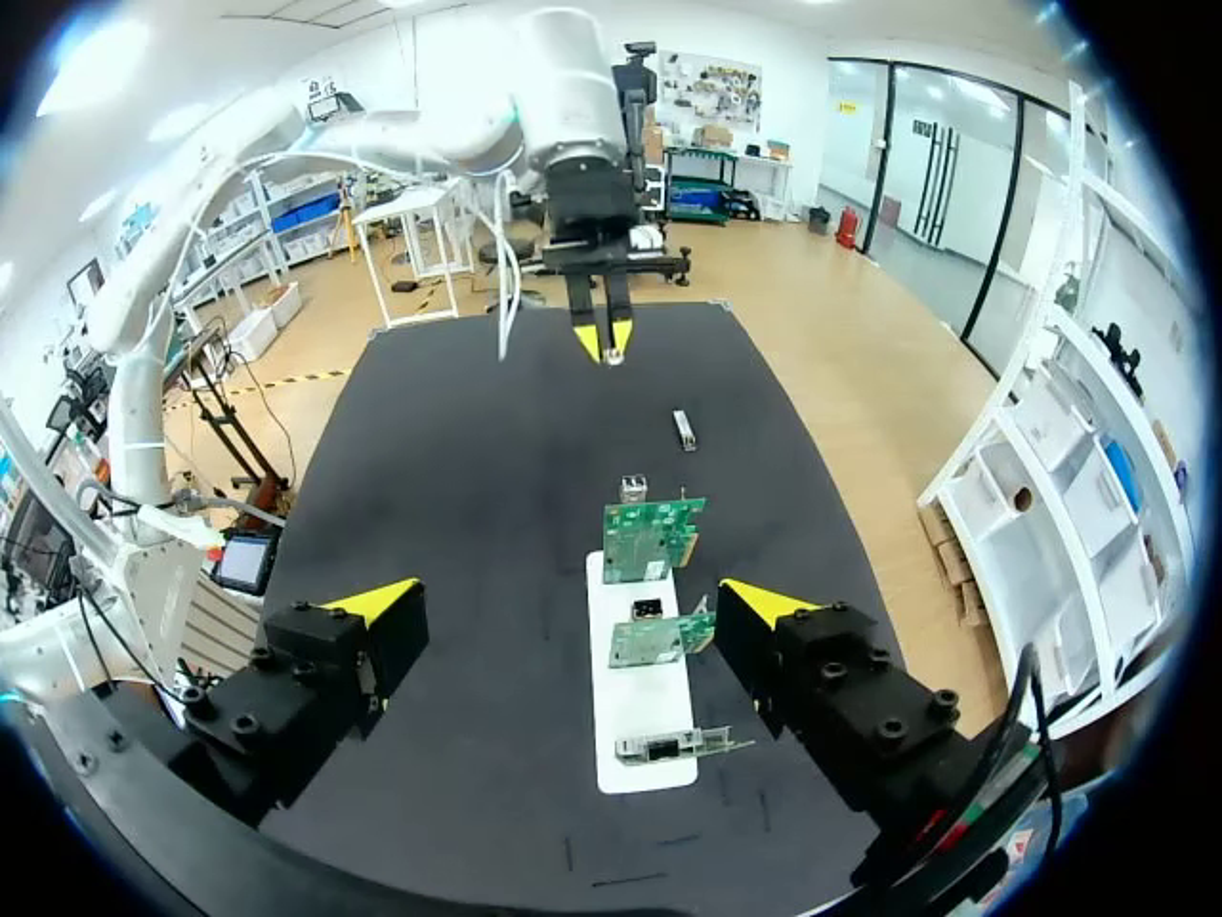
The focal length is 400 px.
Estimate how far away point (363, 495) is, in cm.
43.8
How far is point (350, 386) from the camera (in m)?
0.584
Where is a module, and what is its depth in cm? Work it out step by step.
Pixel: (646, 535)
Edge pixels: (603, 544), (698, 537)
Apparent size = √((698 - 603)² + (544 - 537)²) = 95 px
Real size ≈ 7.0 cm
Depth = focal length × real size / apparent size = 400 × 7.0 / 95 = 29.5 cm
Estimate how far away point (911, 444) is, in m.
1.422
